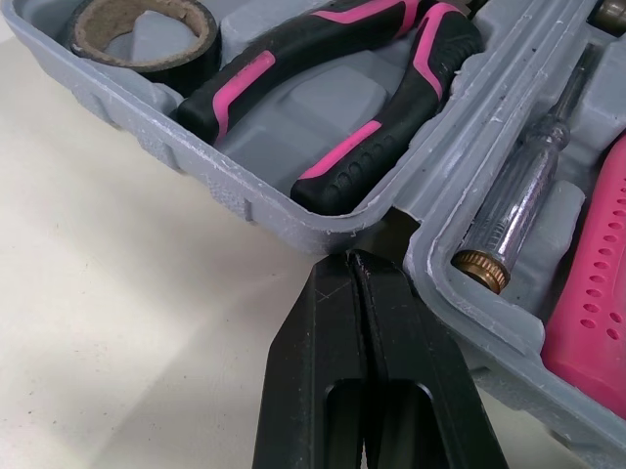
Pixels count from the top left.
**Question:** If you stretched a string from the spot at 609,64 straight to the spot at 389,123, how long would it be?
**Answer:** 9.9 cm.

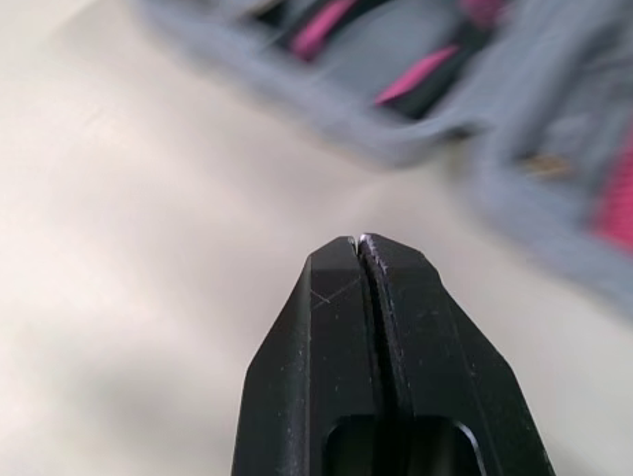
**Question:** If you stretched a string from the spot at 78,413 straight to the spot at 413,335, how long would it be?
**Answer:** 9.7 cm.

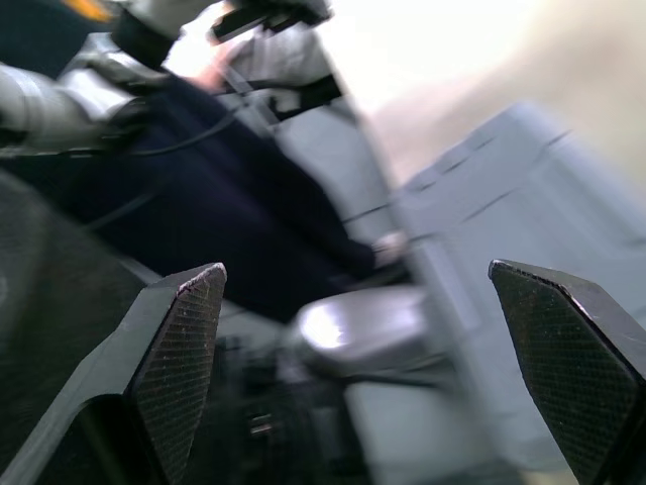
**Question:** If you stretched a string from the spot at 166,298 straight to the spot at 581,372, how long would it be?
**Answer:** 7.5 cm.

